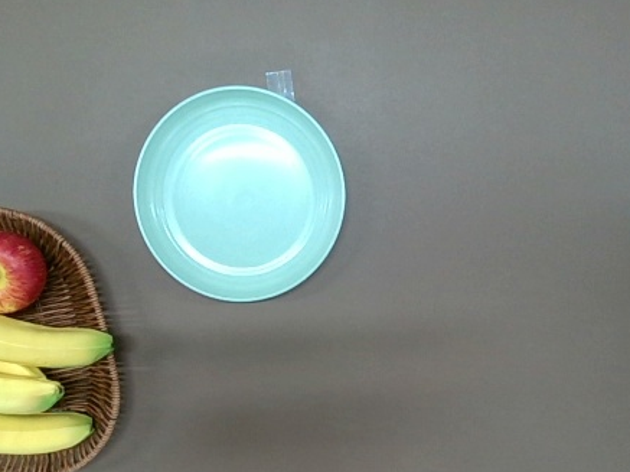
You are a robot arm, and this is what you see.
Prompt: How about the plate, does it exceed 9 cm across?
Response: yes

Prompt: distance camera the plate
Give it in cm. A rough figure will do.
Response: 54 cm

